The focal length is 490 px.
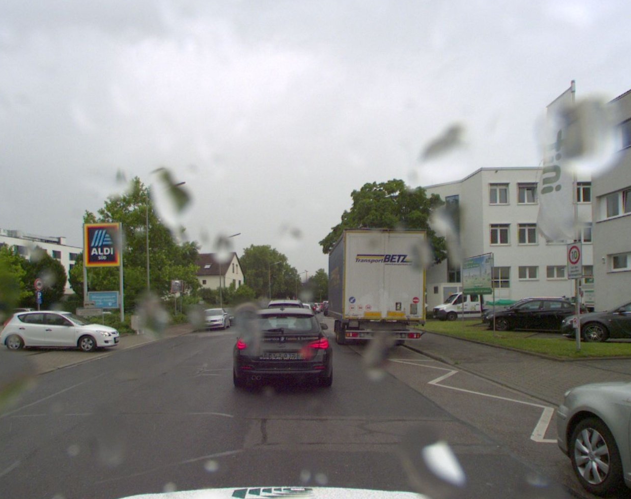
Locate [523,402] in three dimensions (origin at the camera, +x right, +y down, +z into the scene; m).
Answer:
(3.27, 2.43, 8.00)

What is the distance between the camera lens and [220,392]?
808 centimetres

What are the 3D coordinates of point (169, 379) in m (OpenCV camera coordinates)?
(-3.08, 2.68, 9.77)

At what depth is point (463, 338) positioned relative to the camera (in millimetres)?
18576

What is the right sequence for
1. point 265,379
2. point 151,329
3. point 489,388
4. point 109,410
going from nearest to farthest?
1. point 109,410
2. point 265,379
3. point 489,388
4. point 151,329

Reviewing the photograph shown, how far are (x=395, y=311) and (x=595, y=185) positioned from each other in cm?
2237

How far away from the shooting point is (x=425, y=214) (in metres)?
45.8

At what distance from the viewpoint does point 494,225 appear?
46.9 metres

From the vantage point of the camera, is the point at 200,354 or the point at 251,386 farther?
the point at 200,354

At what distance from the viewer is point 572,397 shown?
4.46 metres

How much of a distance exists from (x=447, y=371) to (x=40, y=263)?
65818mm

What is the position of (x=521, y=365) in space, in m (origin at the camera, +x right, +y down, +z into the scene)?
(4.78, 2.74, 11.96)

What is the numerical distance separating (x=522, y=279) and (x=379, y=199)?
47.9 ft

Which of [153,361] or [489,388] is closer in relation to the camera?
[489,388]

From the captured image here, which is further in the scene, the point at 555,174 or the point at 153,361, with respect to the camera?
the point at 555,174

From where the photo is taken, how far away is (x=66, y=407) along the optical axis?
722cm

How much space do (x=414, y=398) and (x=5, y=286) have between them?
56.5 meters

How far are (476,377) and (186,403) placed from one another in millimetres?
6380

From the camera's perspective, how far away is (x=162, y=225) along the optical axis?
36.8 meters

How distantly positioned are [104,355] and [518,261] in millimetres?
38328

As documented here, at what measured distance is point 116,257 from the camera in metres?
26.9

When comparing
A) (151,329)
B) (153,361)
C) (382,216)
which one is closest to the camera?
(153,361)

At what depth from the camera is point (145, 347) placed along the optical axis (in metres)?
19.0
